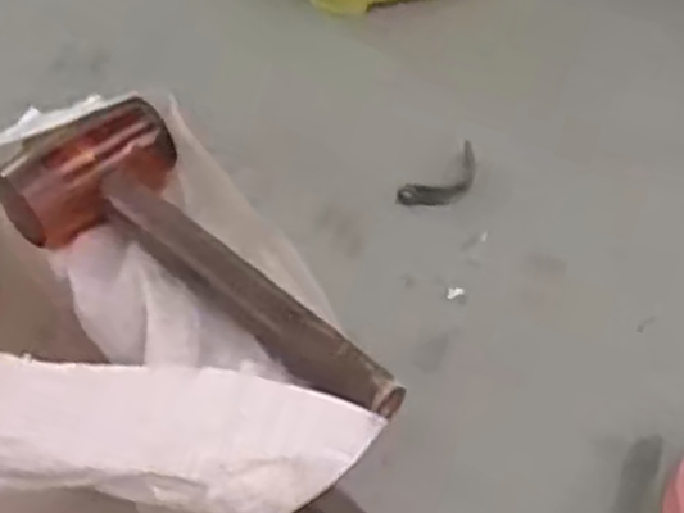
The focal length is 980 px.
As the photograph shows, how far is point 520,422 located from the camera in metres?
0.491

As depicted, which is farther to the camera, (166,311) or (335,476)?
(166,311)

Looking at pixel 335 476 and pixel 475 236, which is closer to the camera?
pixel 335 476

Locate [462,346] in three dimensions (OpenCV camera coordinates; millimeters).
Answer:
(66, 49, 529)

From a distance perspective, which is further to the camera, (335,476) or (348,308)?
(348,308)

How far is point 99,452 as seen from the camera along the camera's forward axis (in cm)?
43.5

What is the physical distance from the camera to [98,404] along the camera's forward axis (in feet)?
1.475

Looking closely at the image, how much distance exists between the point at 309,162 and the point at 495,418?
0.222 m

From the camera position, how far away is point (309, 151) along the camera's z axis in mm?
638

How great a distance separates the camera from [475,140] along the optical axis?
65.4 cm

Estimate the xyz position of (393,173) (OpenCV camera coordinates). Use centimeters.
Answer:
(3.3, -5.3, 62.8)

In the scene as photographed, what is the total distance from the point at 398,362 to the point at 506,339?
6.2 cm

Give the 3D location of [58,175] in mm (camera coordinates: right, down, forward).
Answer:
(-166, -48, 576)

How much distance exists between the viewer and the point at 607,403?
19.53 inches

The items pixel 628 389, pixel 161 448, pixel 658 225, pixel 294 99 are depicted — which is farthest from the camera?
pixel 294 99

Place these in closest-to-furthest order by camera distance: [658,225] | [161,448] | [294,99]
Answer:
[161,448], [658,225], [294,99]

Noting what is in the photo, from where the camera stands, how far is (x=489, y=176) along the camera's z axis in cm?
62.6

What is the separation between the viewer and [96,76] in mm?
731

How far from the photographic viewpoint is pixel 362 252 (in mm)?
581

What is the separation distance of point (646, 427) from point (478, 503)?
96mm

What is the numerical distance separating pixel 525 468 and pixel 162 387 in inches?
7.03

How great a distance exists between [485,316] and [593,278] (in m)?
0.068
